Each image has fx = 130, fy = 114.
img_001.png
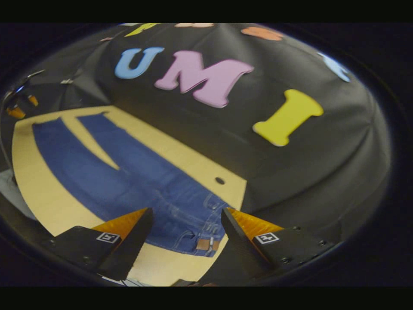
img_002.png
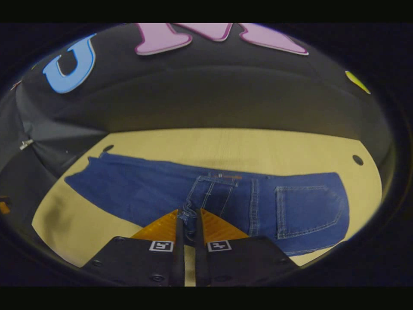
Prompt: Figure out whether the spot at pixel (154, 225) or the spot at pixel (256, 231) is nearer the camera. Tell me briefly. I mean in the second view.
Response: The spot at pixel (154, 225) is nearer the lens.

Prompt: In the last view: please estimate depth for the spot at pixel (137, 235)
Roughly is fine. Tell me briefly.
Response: It's about 70 mm away.

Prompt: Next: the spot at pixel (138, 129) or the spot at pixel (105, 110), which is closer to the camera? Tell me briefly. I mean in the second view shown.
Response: The spot at pixel (105, 110) is nearer.

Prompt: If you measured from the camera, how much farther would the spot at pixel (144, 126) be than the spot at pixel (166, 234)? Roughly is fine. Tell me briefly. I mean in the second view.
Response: By about 346 mm.

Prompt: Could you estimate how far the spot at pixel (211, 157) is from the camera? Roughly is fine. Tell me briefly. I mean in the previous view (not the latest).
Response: Maybe 679 mm.

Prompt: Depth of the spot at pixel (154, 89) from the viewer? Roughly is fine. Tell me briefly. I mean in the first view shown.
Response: The depth is 528 mm.

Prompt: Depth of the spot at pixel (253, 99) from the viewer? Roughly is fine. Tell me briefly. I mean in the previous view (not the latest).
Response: That's 425 mm.

